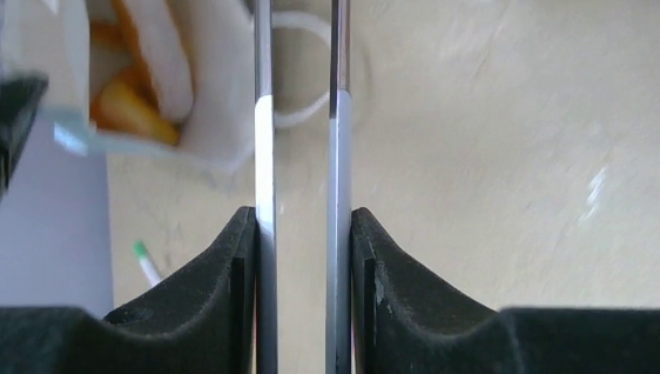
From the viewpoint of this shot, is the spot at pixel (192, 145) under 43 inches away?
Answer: yes
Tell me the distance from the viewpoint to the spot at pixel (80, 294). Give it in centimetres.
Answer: About 75 centimetres.
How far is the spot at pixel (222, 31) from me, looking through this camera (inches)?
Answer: I'd estimate 19 inches.
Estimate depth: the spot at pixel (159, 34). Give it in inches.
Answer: 17 inches from the camera.
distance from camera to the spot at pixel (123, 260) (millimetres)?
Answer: It's 712 millimetres away.
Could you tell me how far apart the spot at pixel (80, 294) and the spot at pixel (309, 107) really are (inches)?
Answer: I get 21 inches.
